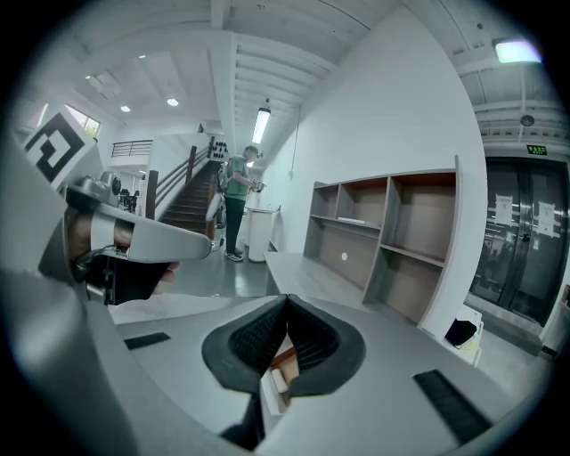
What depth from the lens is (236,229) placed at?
1.745 m

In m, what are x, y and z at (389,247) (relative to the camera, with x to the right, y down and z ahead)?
(0.378, 0.065, 0.425)

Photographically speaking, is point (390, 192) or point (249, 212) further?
point (249, 212)

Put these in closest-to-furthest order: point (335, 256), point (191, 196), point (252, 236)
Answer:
point (335, 256), point (252, 236), point (191, 196)

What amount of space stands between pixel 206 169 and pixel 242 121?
2.975 meters

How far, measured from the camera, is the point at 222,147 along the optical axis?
4911 millimetres

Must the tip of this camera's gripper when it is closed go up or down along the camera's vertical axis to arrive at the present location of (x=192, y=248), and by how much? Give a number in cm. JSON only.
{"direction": "up", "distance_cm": 3.6}

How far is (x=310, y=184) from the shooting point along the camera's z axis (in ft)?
4.397

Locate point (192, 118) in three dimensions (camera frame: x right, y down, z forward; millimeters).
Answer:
(-3862, -4526, 3868)

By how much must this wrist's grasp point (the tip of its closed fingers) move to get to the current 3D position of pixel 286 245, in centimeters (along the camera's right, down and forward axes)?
(-0.7, 16.6, 173.4)

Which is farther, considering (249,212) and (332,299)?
(249,212)

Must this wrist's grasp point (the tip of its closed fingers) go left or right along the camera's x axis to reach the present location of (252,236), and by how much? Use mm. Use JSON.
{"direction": "left", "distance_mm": 470}

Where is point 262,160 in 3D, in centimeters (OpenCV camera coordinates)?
(-79.8, -219.1, 396.1)

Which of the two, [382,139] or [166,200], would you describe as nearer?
[382,139]

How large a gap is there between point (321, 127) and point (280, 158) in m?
1.500

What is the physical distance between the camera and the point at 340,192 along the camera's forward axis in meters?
0.718

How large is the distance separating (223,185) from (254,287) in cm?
126.4

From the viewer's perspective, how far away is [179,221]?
2.402 metres

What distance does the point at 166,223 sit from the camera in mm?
2250

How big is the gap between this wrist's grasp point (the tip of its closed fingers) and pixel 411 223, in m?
0.626

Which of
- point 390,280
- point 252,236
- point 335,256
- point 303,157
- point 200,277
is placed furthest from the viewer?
point 252,236

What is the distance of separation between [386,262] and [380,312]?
21.4 centimetres

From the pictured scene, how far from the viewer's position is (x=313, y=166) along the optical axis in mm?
1287

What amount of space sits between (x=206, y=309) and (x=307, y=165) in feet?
5.727

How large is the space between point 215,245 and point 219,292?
129.5 cm

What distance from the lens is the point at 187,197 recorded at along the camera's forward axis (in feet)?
9.834

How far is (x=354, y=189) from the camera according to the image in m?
0.738
